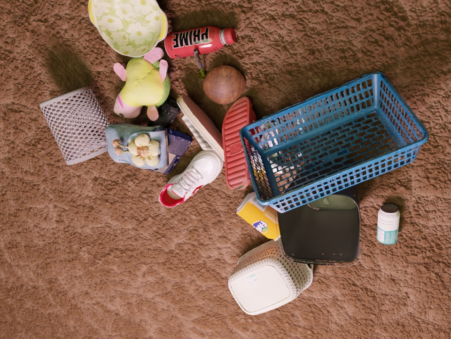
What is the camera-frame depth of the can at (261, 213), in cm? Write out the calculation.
Edge pixels: (240, 204), (280, 236)
Real size across the line of sight ≈ 14.7 cm
Size in the image = √((280 − 240)² + (236 − 204)²) = 51 px
Focal length ≈ 430 px
Depth = focal length × real size / size in the image = 430 × 14.7 / 51 = 123.9 cm
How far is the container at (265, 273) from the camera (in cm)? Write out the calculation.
Edge pixels: (237, 303), (312, 265)
Real size across the line of sight ≈ 25.2 cm
Size in the image = √((312 − 237)² + (303 − 265)²) = 84 px
Depth = focal length × real size / size in the image = 430 × 25.2 / 84 = 129.0 cm
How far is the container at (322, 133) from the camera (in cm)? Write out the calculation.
Edge pixels: (250, 176), (412, 110)
Real size across the line of sight ≈ 38.8 cm
Size in the image = √((412 − 250)² + (176 − 110)²) = 175 px
Depth = focal length × real size / size in the image = 430 × 38.8 / 175 = 95.3 cm
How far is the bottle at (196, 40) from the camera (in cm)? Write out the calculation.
Edge pixels: (164, 47), (236, 35)
Real size across the line of sight ≈ 17.8 cm
Size in the image = √((236 − 164)² + (47 − 35)²) = 73 px
Depth = focal length × real size / size in the image = 430 × 17.8 / 73 = 104.8 cm
